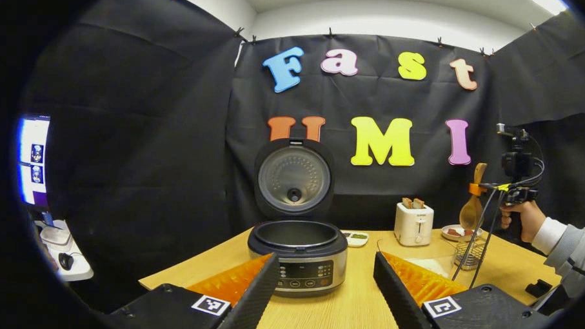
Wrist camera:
Of pixel <319, 234> and pixel <420, 45>, which sits deeper in the scene?
=> pixel <420, 45>
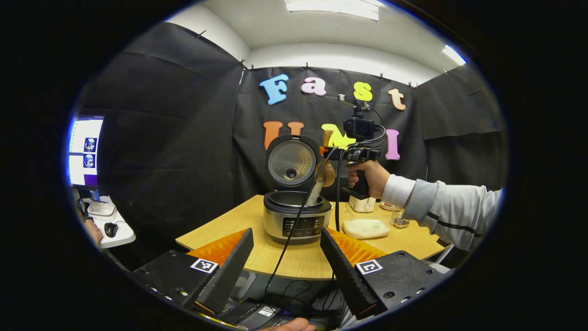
Of pixel <205, 138> and pixel <287, 103>, which sits deeper in the scene?
=> pixel <287, 103>
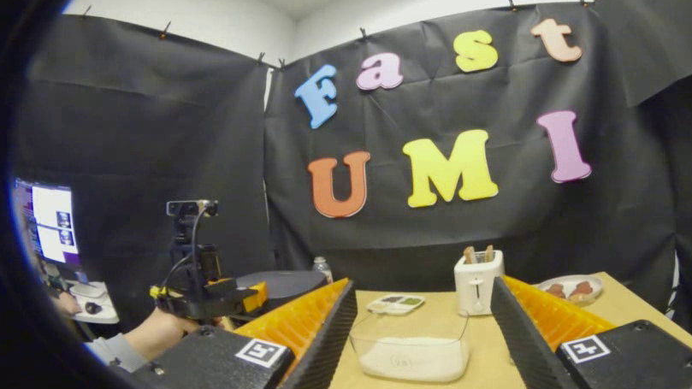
Of pixel <631, 70> and pixel <283, 26>, which sits deeper in the scene?
=> pixel <283, 26>
